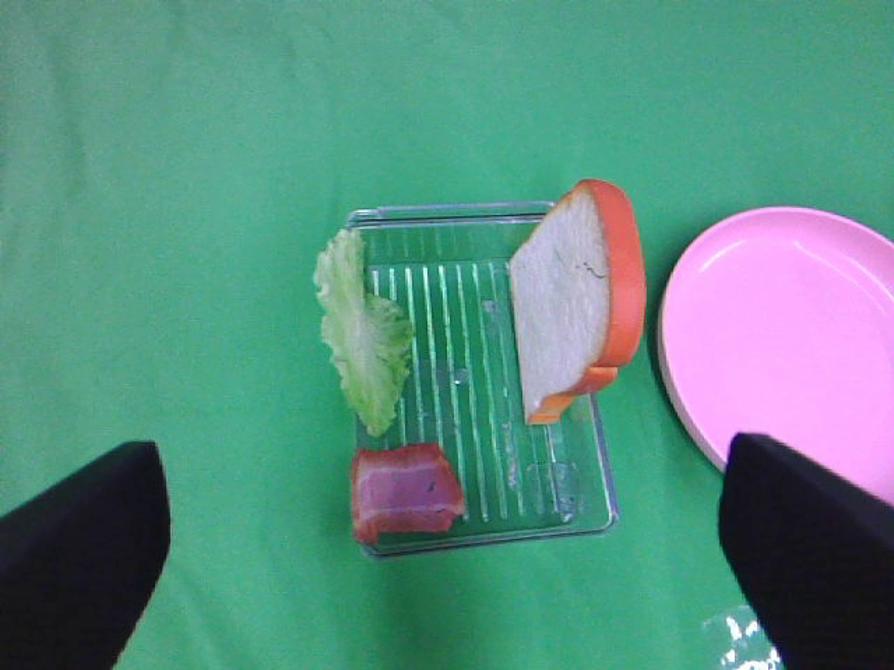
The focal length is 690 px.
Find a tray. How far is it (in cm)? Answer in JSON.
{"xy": [532, 480], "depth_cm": 40.7}
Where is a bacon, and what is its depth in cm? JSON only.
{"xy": [405, 487], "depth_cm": 39.4}
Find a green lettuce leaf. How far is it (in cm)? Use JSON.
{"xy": [368, 331], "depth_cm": 40.6}
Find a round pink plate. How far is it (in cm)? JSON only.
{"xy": [777, 327], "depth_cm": 45.9}
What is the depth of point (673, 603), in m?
0.39
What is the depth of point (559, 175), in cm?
49.4
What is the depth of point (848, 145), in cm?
53.4
